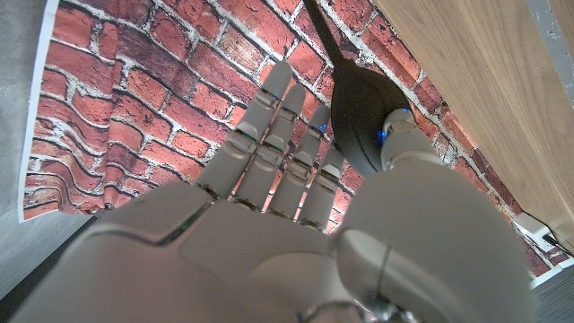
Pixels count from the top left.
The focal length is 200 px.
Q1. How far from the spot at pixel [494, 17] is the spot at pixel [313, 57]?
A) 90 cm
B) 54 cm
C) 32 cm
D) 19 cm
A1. C

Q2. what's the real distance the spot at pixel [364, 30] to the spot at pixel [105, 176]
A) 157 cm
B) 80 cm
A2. B

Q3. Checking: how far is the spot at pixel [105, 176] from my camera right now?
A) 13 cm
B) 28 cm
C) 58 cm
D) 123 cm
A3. C

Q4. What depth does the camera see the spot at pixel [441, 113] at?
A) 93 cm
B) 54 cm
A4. B

